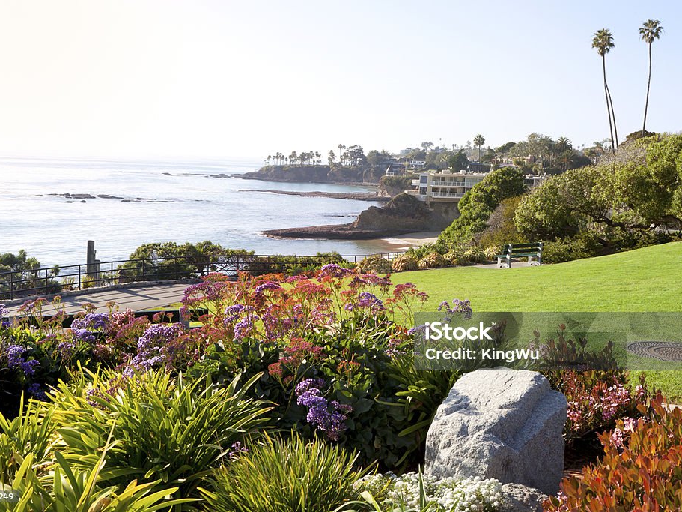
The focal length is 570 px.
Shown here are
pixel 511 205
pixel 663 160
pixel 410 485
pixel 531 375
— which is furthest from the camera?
pixel 511 205

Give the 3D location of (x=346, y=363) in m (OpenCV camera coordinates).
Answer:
(0.05, 0.98, 5.23)

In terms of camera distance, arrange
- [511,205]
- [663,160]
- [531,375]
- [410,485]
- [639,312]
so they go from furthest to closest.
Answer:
[511,205]
[663,160]
[639,312]
[531,375]
[410,485]

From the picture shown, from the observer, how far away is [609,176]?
1158 inches

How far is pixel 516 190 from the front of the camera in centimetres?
4520

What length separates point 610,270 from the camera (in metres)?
17.7

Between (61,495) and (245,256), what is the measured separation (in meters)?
24.4

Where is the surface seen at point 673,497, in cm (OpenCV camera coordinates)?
(145, 105, 250)

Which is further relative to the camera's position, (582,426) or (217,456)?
(582,426)

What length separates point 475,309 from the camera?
12.3 meters

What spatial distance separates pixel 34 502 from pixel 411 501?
2.11m

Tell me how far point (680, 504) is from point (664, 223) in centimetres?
2929

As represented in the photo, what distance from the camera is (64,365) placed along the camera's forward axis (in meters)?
6.56

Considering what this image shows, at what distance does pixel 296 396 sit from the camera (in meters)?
5.12

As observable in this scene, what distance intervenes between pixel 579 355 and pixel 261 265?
2216cm

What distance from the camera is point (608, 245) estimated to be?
28.2 m

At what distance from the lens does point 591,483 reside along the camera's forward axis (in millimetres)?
2801

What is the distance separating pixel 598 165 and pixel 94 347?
115ft

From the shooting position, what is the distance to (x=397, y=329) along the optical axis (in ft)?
19.9

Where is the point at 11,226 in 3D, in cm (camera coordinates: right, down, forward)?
(-4507, -409, 7810)

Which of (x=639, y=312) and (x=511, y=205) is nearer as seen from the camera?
(x=639, y=312)

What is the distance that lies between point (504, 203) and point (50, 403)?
37387 millimetres
